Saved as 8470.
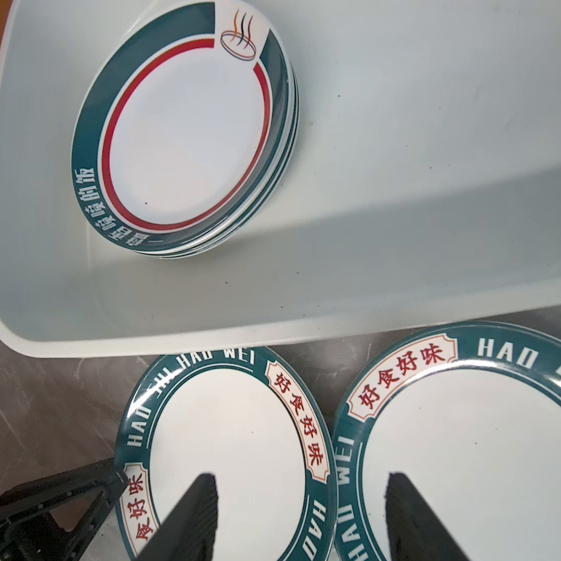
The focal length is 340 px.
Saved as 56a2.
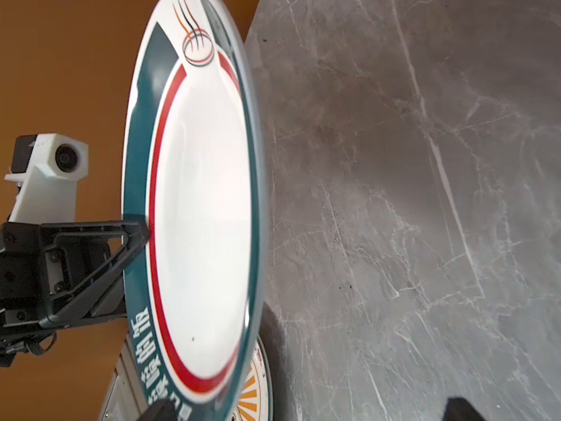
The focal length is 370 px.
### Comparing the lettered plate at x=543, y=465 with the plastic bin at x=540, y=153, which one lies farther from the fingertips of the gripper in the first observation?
plastic bin

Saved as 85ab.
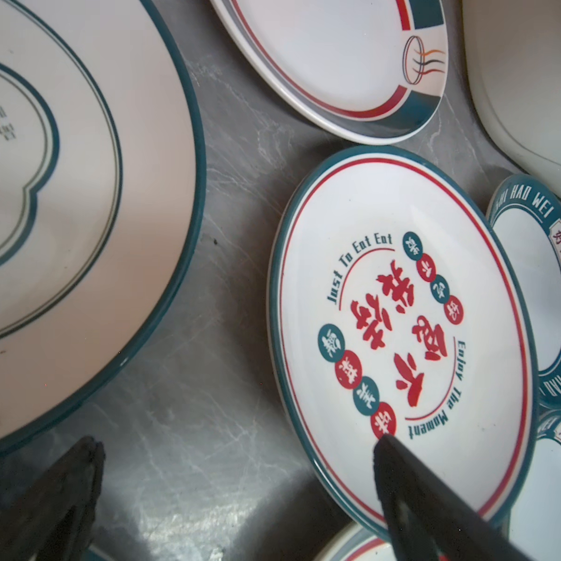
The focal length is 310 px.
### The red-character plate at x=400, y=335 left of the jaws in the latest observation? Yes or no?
no

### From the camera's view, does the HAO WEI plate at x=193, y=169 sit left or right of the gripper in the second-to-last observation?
left

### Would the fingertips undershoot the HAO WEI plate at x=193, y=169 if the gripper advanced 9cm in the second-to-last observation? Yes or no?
yes

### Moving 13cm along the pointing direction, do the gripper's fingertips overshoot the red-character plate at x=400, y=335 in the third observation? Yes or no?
yes

